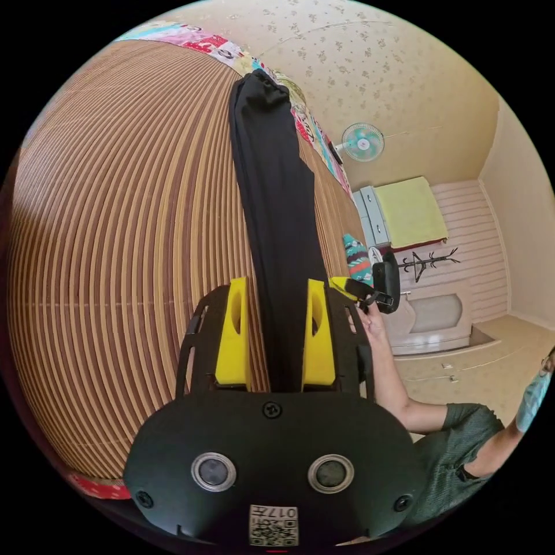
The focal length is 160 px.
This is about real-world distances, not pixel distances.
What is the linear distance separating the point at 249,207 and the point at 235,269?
99 mm

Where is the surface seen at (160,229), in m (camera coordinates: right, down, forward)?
(-0.112, -0.050, 0.125)

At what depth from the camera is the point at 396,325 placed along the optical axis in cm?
232.1

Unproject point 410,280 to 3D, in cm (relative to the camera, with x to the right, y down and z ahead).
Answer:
(214.6, -3.7, 212.2)

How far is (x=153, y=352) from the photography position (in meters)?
0.104

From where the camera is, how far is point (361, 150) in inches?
41.86

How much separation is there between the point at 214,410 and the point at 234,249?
0.575ft

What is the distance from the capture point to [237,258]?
19.4 centimetres

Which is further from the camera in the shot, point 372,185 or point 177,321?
point 372,185

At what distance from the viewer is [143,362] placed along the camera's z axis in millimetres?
95

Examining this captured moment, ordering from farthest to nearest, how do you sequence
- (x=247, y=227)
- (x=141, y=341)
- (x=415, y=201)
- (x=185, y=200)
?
(x=415, y=201) → (x=247, y=227) → (x=185, y=200) → (x=141, y=341)

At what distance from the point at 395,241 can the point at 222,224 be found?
257.9 centimetres

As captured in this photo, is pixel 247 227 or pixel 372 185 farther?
pixel 372 185

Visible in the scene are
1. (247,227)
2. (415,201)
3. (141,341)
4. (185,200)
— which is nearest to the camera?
(141,341)

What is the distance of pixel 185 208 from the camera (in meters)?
0.147

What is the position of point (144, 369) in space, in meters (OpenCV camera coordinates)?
(-0.110, 0.071, 0.094)

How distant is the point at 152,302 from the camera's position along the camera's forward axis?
0.113 metres

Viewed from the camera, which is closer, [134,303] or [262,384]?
[134,303]

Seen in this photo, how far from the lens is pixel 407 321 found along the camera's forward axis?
7.254 ft

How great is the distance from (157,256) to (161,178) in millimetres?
88

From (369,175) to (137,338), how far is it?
8.925ft

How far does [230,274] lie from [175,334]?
89mm

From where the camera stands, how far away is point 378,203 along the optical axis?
77.77 inches
